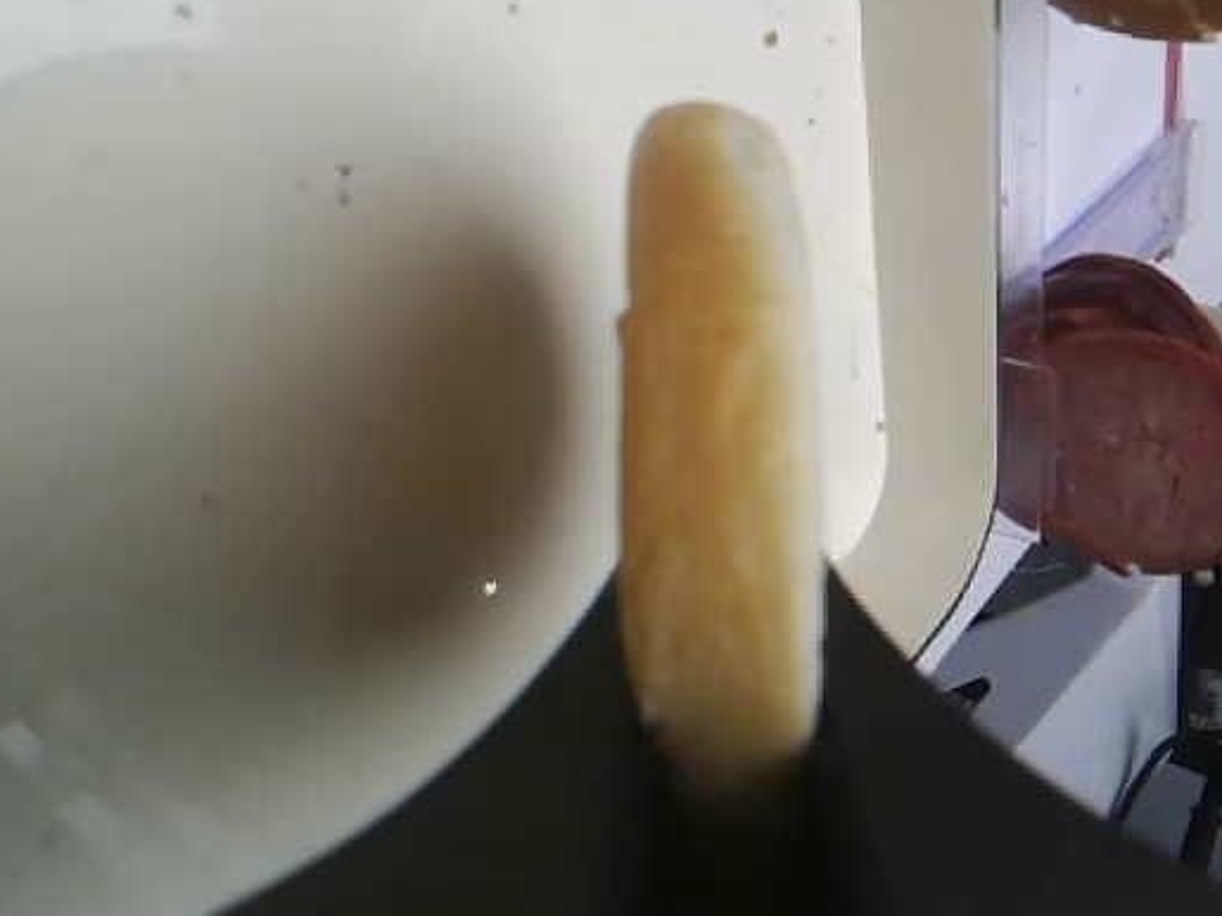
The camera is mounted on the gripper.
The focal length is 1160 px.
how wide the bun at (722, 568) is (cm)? Something like 1.4 cm.
